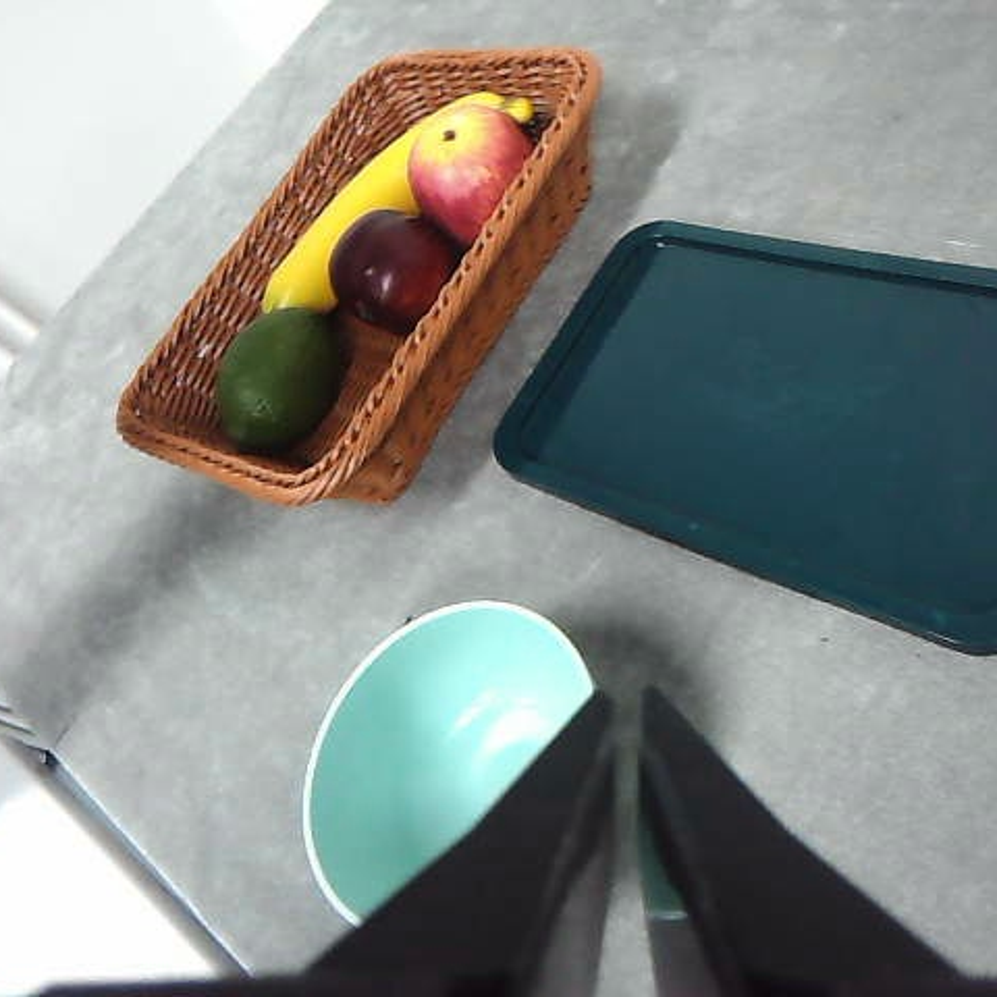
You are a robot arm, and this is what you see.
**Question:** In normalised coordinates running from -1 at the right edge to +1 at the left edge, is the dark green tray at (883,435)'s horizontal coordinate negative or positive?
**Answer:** negative

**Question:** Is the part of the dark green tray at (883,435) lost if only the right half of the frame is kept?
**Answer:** no

